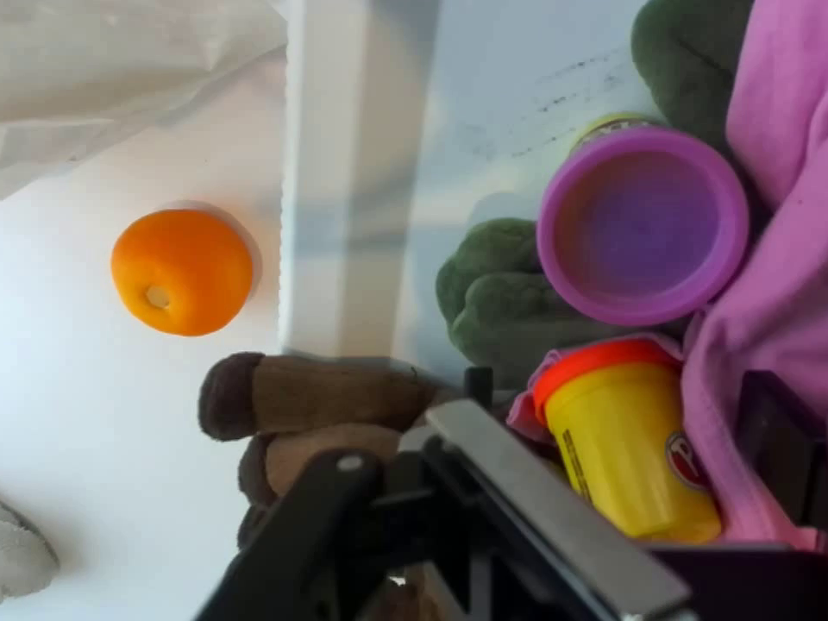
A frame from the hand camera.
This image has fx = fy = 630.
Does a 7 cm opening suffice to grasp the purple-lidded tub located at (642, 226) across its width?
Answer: yes
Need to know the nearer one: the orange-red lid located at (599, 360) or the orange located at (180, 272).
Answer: the orange-red lid
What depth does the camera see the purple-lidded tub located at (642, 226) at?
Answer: 16 cm
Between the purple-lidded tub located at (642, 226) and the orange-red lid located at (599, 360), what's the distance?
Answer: 4 cm
